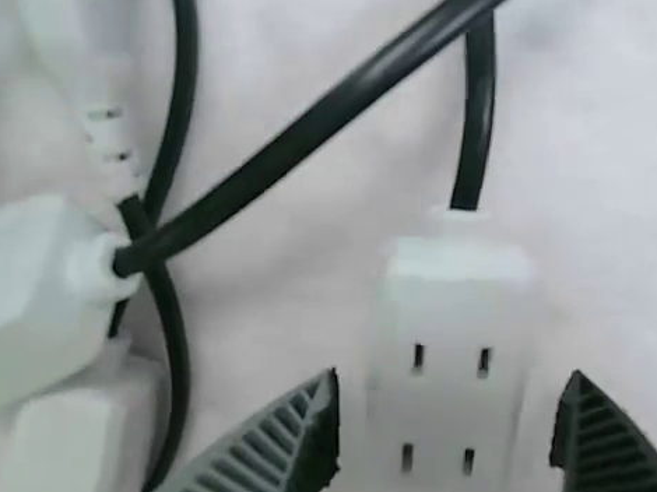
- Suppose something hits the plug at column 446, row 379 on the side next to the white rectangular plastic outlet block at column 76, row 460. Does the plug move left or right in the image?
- right
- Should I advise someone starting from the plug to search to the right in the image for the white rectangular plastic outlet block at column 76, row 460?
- no
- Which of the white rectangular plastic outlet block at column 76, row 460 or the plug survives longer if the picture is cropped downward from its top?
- the white rectangular plastic outlet block
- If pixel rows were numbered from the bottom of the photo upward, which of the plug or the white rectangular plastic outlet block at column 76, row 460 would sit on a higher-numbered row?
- the plug
